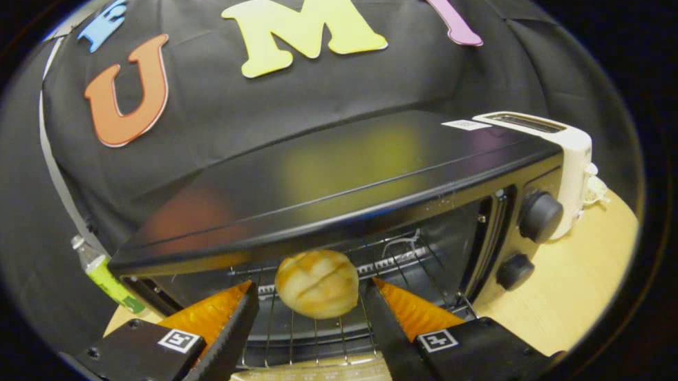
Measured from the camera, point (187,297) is 13.8 cm away.
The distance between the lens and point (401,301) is 11.1 cm.
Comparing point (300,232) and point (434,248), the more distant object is point (434,248).
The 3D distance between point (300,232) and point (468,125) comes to 16.7 cm.
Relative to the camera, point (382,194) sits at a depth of 9.4 cm.
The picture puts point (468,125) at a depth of 16.1 cm.
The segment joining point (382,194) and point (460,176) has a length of 3.8 cm.
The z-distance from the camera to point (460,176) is 9.2 cm.
